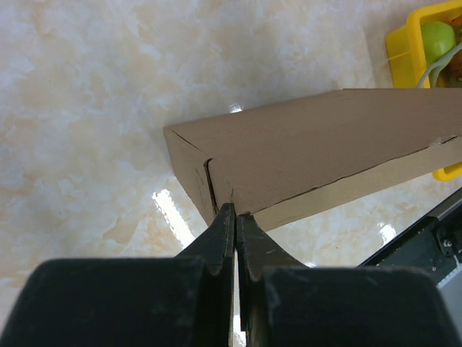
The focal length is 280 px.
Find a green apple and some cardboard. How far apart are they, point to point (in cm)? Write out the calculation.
Green apple: at (438, 36), depth ≈ 37.9 cm
Cardboard: at (289, 160), depth ≈ 16.8 cm
Difference in the image plane ≈ 30.2 cm
Depth difference = 37.9 - 16.8 = 21.1 cm
Straight-line distance = √(difference in the image plane² + depth difference²) = √(30.2² + 21.1²) = 36.8 cm
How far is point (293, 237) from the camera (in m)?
0.41
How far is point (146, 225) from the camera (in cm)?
34.1
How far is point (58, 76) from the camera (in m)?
0.30
